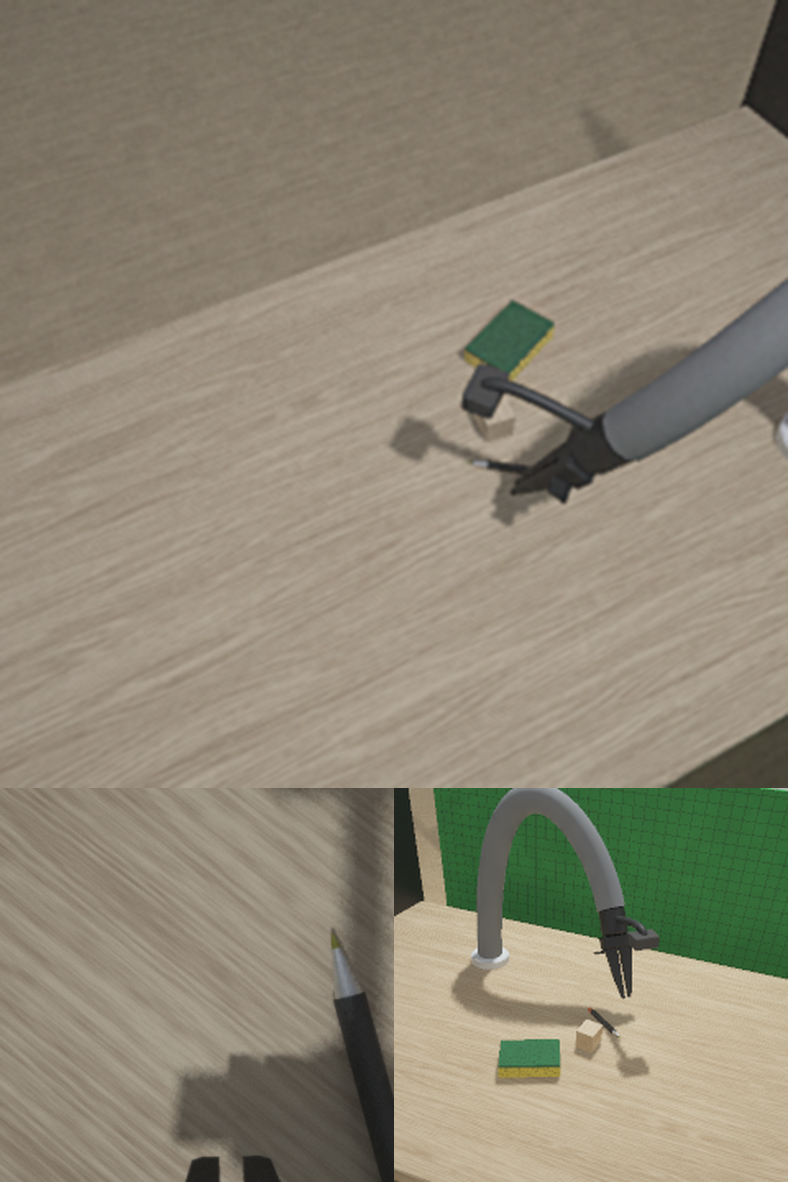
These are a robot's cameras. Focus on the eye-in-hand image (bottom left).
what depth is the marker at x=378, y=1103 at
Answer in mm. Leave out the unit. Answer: 175
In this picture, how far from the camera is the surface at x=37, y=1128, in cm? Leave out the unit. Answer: 19.6
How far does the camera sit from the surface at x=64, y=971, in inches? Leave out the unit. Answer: 7.8
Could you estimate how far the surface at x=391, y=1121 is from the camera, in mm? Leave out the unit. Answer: 175
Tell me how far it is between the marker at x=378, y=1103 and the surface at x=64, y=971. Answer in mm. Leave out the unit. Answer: 124
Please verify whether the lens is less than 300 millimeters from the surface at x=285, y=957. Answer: yep
